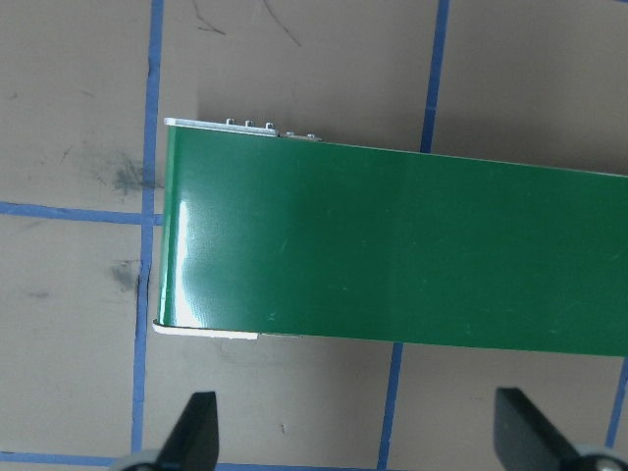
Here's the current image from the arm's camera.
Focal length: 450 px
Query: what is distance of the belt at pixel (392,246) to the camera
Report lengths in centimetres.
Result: 35.3 cm
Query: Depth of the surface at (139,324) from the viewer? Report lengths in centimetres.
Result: 41.8 cm
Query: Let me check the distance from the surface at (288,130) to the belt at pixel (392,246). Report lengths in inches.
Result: 5.5 in
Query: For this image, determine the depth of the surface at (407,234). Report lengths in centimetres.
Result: 35.3 cm
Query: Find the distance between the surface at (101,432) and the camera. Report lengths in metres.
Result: 0.431 m
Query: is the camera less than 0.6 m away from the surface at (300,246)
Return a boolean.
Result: true
